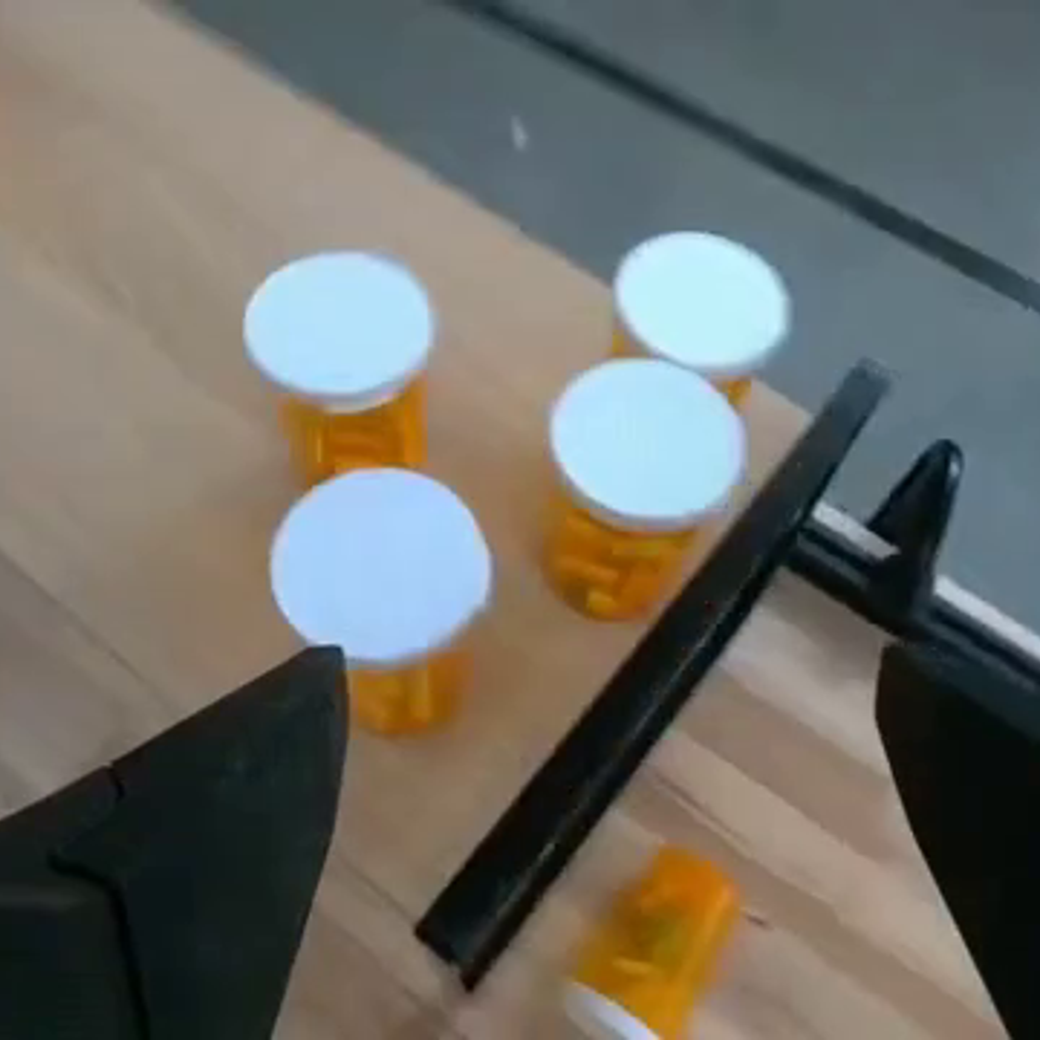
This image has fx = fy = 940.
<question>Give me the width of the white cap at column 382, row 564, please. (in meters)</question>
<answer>0.045 m</answer>
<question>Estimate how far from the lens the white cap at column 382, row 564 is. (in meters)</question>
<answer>0.195 m</answer>
